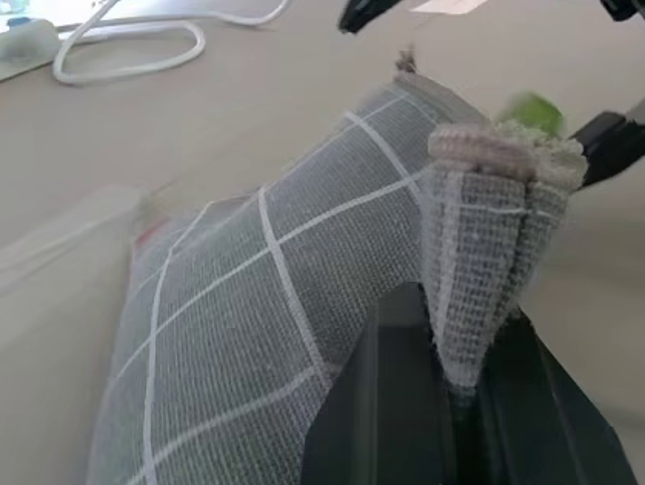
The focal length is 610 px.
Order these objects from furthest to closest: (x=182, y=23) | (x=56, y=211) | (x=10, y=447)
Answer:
(x=182, y=23) → (x=56, y=211) → (x=10, y=447)

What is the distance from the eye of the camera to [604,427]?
0.060 meters

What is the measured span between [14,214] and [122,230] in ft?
0.206

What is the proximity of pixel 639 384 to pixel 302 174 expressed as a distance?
0.376 ft

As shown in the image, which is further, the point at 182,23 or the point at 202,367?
the point at 182,23

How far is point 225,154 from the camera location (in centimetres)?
33.7

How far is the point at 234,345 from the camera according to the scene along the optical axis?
0.117 metres

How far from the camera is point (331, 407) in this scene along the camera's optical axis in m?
0.065

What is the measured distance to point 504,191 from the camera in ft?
0.202

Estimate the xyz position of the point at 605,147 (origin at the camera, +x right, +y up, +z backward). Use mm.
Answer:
(103, 35, -214)

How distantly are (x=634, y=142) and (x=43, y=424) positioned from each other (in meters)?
0.215

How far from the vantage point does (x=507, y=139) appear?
0.062 m

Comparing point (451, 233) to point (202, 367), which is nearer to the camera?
point (451, 233)

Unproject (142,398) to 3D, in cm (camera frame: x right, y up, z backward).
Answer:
(-3.6, -3.2, -12.7)

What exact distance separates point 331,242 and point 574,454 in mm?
75

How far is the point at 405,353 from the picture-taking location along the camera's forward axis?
67 mm

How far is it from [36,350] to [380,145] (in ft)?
0.475

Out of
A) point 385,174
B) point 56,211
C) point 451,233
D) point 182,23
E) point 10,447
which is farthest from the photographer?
point 182,23

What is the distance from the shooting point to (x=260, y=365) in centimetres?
10.9

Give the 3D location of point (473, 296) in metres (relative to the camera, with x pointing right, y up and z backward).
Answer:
(0.016, -0.006, -0.064)

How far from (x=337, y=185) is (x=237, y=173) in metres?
0.185

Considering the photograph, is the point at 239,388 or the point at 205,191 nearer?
the point at 239,388

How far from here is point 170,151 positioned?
1.142 feet
